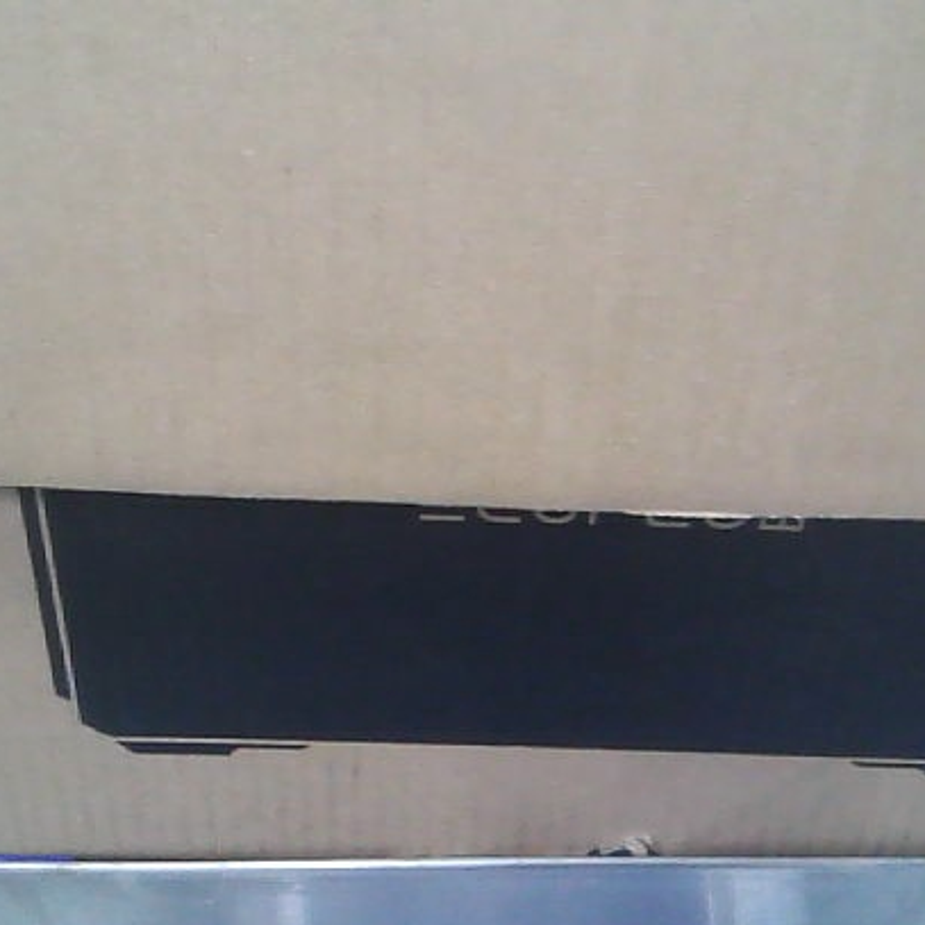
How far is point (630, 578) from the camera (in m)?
0.250
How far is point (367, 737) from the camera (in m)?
0.274
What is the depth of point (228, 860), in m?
0.293
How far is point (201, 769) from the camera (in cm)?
27.9
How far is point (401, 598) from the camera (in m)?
0.253
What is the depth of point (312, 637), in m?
0.258
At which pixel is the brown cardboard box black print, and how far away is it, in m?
(171, 503), 0.240 m
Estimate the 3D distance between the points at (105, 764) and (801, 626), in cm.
17.2
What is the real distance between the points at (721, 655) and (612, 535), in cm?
4.3
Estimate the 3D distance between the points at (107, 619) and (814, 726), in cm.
17.0
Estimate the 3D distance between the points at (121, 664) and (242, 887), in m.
0.074
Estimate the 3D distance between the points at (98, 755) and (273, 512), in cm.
8.4
